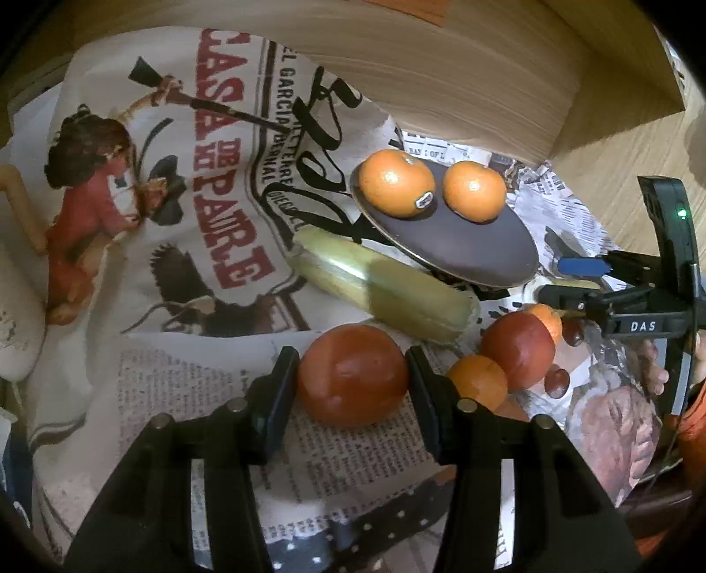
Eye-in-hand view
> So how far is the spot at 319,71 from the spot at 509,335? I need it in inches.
Around 9.4 in.
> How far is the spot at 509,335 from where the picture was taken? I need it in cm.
13.1 cm from the camera.
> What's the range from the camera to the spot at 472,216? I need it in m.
The spot at 472,216 sits about 0.235 m away.
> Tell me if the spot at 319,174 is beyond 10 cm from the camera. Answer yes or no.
yes
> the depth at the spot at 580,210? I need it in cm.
34.1 cm or so.
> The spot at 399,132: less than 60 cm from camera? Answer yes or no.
yes
